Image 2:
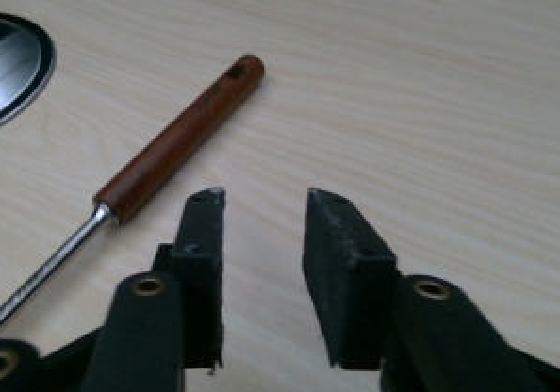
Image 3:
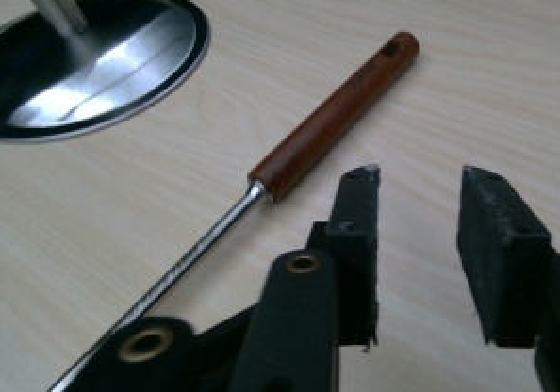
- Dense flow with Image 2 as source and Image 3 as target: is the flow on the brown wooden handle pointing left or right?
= right
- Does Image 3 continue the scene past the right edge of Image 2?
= no
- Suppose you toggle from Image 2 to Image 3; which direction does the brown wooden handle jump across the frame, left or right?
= right
